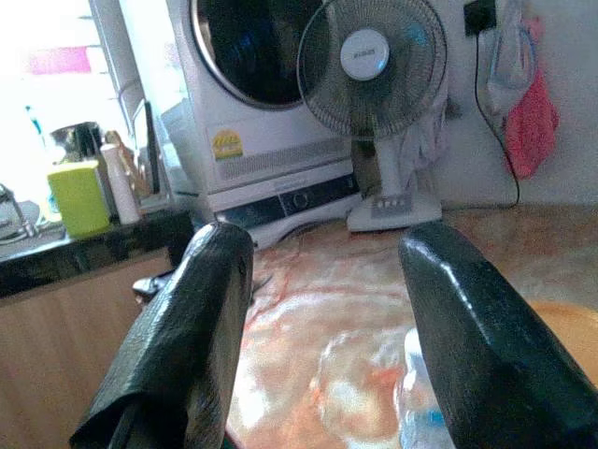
(1) Looking at this photo, what's the depth of the spot at (177, 160)? In mm, please. Digits only.
Solution: 1236
(2) The spot at (197, 17) vs the spot at (352, 373): is the first one farther from the camera? Reply YES or NO.
Solution: YES
(3) Tell me whether the spot at (443, 398) is closer to the camera than the spot at (508, 144). Reply YES or NO.
Solution: YES
(4) Looking at this photo, is the spot at (363, 405) farther from the camera than the spot at (287, 156)? Reply YES or NO.
Solution: NO
(5) I'd like to know the distance between the spot at (508, 144) and the spot at (197, 17). In mm, please. Digits only.
Solution: 861
